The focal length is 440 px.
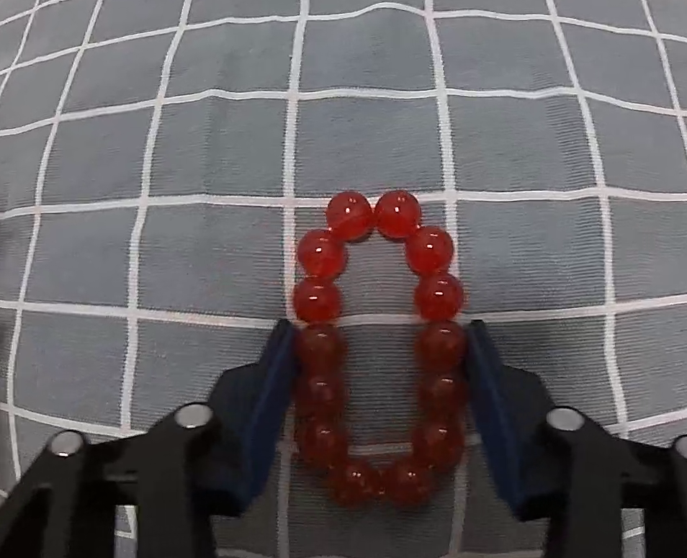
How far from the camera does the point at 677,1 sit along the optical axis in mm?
127

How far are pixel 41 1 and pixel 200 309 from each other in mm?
189

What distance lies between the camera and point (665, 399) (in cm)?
10.2

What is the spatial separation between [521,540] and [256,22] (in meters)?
0.186

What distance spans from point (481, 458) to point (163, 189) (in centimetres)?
12.0

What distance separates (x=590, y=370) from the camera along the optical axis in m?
0.106

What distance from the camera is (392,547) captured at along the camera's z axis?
0.103 m

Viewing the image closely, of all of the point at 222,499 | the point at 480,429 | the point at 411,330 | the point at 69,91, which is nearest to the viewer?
the point at 222,499

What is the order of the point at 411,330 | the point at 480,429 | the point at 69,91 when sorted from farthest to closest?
the point at 69,91
the point at 411,330
the point at 480,429

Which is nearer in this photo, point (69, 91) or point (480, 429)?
point (480, 429)

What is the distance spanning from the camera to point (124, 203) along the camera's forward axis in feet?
0.420

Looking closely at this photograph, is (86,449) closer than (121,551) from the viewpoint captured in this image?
Yes

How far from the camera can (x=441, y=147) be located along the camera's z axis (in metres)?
0.125

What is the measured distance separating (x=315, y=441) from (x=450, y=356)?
0.040 meters

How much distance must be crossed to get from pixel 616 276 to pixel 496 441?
6.7 centimetres

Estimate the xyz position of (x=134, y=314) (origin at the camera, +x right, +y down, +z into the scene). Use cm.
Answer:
(-6.2, 1.2, 12.1)

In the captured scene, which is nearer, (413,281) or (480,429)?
(480,429)

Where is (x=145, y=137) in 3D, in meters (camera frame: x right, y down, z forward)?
(-0.067, -0.045, 0.132)

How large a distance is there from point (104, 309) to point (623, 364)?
152mm

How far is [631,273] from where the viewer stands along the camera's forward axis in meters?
0.111

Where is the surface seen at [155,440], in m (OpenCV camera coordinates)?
(-0.034, 0.030, 0.072)

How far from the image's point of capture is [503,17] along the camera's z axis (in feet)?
0.431

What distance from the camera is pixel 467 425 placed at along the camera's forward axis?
0.351 ft
